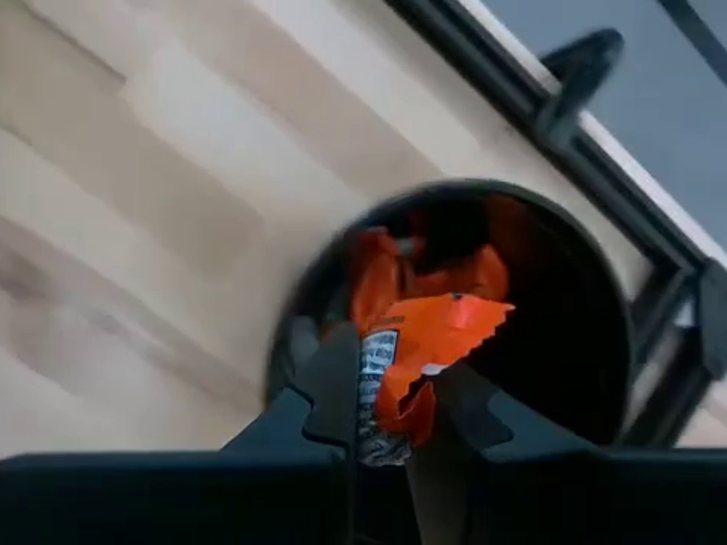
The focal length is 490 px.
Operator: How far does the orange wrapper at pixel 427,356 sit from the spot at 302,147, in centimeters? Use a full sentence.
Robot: As the crow flies, the spot at 302,147 to the orange wrapper at pixel 427,356 is 20.4 centimeters.
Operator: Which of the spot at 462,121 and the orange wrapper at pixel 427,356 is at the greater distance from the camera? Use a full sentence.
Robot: Looking at the spot at 462,121 and the orange wrapper at pixel 427,356, the one further back is the spot at 462,121.
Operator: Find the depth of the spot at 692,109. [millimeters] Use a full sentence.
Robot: The range from the camera to the spot at 692,109 is 1438 millimeters.
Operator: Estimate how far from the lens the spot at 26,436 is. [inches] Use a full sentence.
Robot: The spot at 26,436 sits 9.3 inches from the camera.
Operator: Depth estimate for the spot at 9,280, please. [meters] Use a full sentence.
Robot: The spot at 9,280 appears at a camera distance of 0.231 meters.
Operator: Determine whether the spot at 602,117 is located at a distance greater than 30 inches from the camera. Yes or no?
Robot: yes
